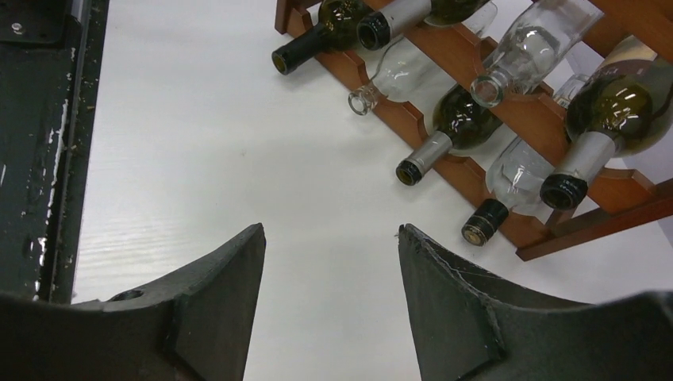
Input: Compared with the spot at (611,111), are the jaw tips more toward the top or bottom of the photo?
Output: bottom
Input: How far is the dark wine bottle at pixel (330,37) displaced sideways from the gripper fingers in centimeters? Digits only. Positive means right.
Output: -0.4
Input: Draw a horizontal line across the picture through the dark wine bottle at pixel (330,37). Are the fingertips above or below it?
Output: below
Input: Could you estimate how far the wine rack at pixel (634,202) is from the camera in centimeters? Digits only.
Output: 27.8
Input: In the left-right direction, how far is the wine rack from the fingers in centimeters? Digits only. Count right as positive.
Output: +24.7
